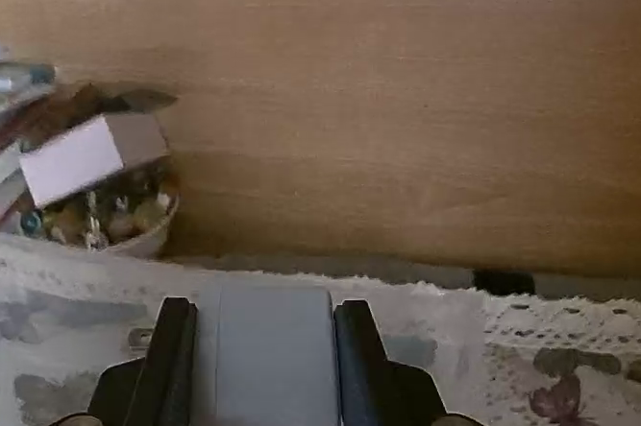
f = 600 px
[INFO] the small white box @ (102, 148) width across: 0.035 m
[INFO] the small white box @ (102, 148) camera depth: 0.338 m
[INFO] the small white box @ (102, 148) max extent: 0.092 m
